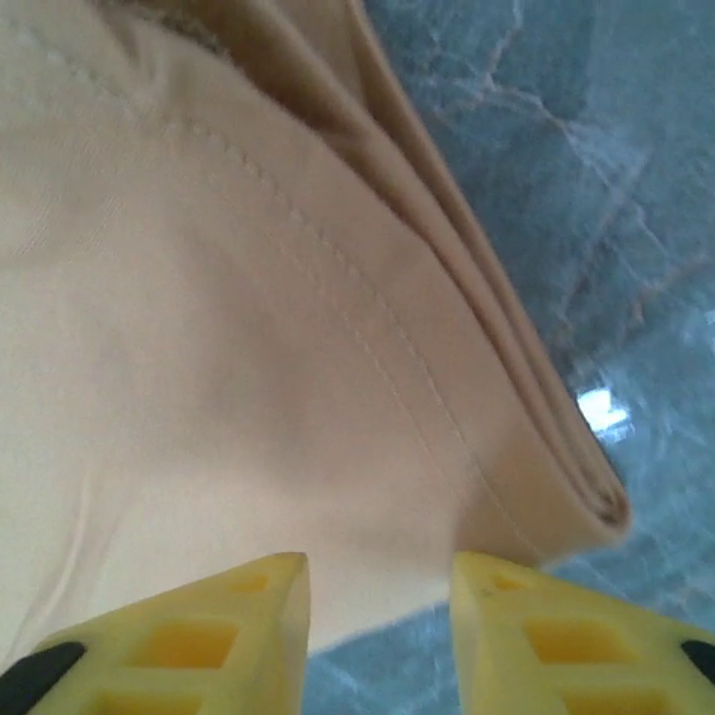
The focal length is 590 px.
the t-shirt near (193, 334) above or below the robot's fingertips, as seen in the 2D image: above
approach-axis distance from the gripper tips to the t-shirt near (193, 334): 1 in
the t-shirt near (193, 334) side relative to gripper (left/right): left
